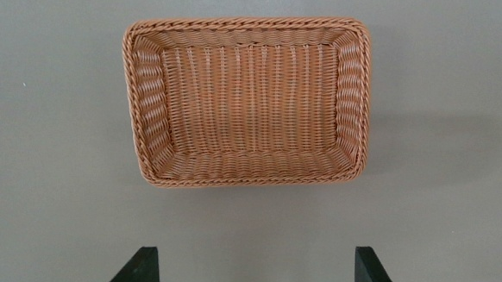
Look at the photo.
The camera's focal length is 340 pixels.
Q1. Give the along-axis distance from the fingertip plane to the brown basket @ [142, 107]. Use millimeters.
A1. About 319 millimeters

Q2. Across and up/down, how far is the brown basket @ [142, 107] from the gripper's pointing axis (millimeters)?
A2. 185 millimeters to the left; 64 millimeters up

